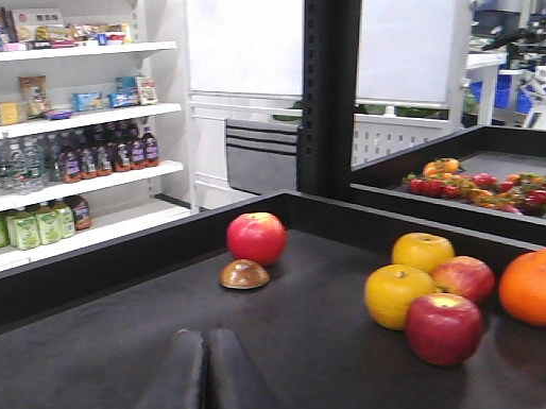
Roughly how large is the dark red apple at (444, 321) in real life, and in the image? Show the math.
Real size ≈ 8.0 cm
Edge pixels: (444, 293), (444, 365)
Size in pixels = 365 − 293 = 72 px
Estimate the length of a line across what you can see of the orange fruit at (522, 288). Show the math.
Real size ≈ 8.2 cm
Edge pixels: (522, 254), (522, 321)
Size in pixels = 321 − 254 = 67 px
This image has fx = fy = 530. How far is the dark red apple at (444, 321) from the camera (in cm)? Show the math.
Depth = focal length × real size ÷ size in pixels = 530 × 8.0 ÷ 72 = 58.9 cm
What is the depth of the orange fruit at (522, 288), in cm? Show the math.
Depth = focal length × real size ÷ size in pixels = 530 × 8.2 ÷ 67 = 64.9 cm
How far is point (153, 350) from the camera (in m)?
0.65
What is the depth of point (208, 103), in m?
2.27
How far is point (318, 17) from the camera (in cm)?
91.2
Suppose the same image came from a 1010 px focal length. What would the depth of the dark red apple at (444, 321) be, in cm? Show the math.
Depth = focal length × real size ÷ size in pixels = 1010 × 8.0 ÷ 72 = 112.2 cm
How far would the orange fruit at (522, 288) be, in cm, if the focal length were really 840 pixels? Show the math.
Depth = focal length × real size ÷ size in pixels = 840 × 8.2 ÷ 67 = 102.8 cm
